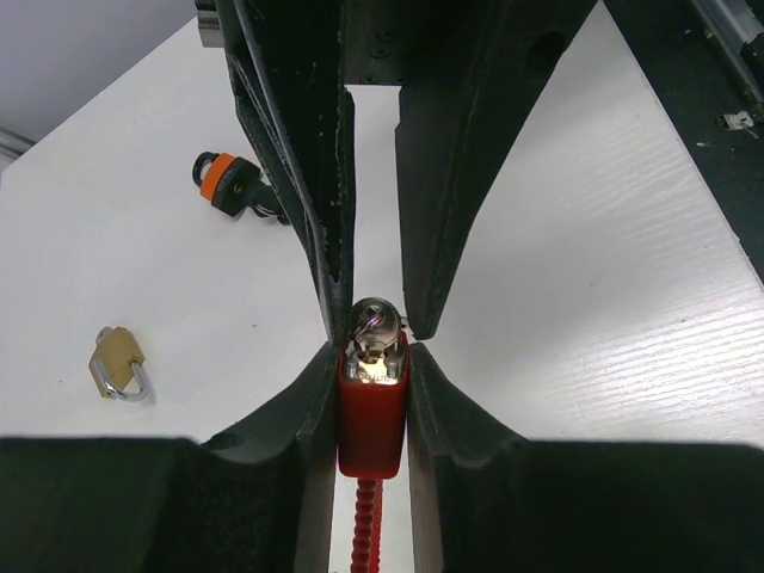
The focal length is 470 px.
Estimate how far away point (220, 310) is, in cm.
36.9
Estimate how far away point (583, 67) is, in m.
0.276
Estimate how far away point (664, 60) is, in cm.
27.2
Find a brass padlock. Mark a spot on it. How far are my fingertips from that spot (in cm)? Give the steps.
Where the fingertips would meet: pixel (373, 350), depth: about 14.9 cm
Brass padlock: pixel (117, 357), depth: about 39.1 cm
Forward = object depth - fingertip depth = 39.1 - 14.9 = 24.2 cm
Right of the fingertips: about -22.3 cm
Down from the fingertips: about 3.7 cm
Distance = sqrt(forward^2 + right^2 + down^2) = sqrt(24.2^2 + (-22.3)^2 + 3.7^2) = 33.1 cm
